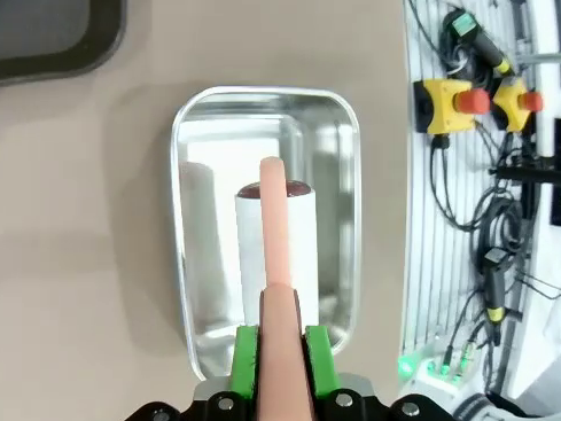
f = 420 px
[INFO] camera range to the spot at [156, 195]: 265 millimetres
[INFO] depth to the spot at [14, 351]: 223 millimetres
[INFO] camera depth of the spot at [545, 37]: 749 millimetres
[INFO] farther-by the spot at [452, 156] vs the spot at [356, 269]: 371 millimetres
